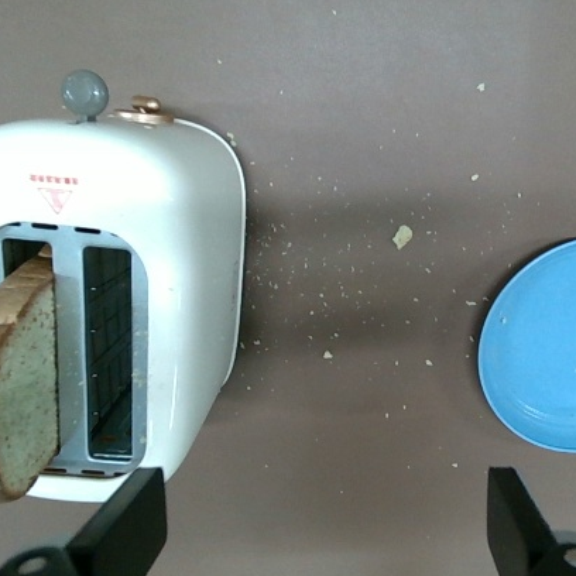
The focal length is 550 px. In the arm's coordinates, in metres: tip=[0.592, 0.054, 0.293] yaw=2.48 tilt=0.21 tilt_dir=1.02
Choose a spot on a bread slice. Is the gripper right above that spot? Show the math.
Bread slice: at (3, 394)
Going straight down, the gripper lands at: (341, 242)
Offset right in the image ≈ -0.155 m
Offset up in the image ≈ -0.016 m
Image right, in the arm's axes = (cos(yaw), sin(yaw)) = (cos(2.48), sin(2.48)) = (-0.789, 0.614)
Image up, in the arm's axes = (-sin(yaw), cos(yaw)) = (-0.614, -0.789)
Move = offset right · image right + offset up · image up = -0.155 · (-0.789, 0.614) + (-0.016) · (-0.614, -0.789) = (0.132, -0.083) m
Target = tip + move = (0.592, 0.054) + (0.132, -0.083) = (0.724, -0.029) m
Distance to move = √(0.132² + (-0.083)²) = 0.156 m
Lined up (within 0.02 m)? 0.156 ≥ 0.02, so no
